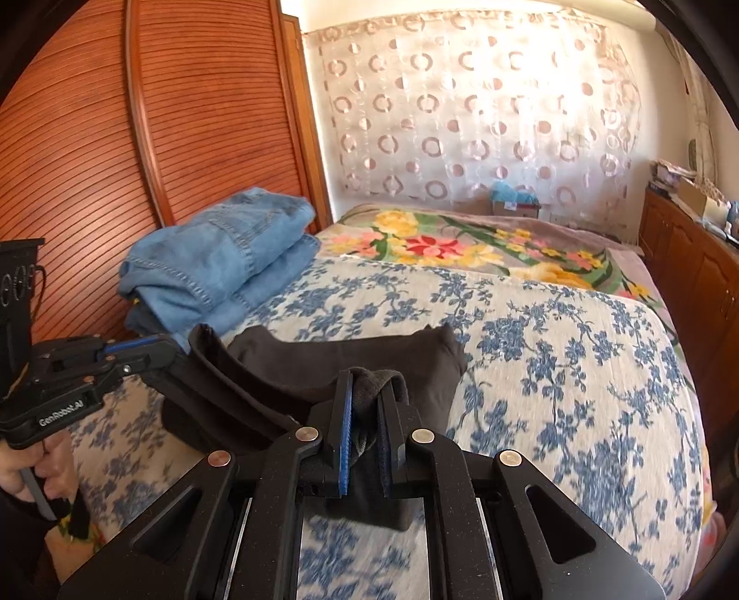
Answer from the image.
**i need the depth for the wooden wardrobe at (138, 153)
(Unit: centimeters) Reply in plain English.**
The camera is separated from the wooden wardrobe at (138, 153) by 55.6 cm.

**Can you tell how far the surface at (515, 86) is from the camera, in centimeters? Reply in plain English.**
The camera sees the surface at (515, 86) at a depth of 118.8 cm.

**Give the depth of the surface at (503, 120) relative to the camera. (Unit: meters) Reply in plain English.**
The surface at (503, 120) appears at a camera distance of 1.374 m.

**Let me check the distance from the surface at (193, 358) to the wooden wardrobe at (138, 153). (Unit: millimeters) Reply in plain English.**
The real-world distance between the surface at (193, 358) and the wooden wardrobe at (138, 153) is approximately 825 mm.

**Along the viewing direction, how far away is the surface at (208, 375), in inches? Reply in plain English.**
The camera is separated from the surface at (208, 375) by 6.7 in.

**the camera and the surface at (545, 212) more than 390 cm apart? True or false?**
False.

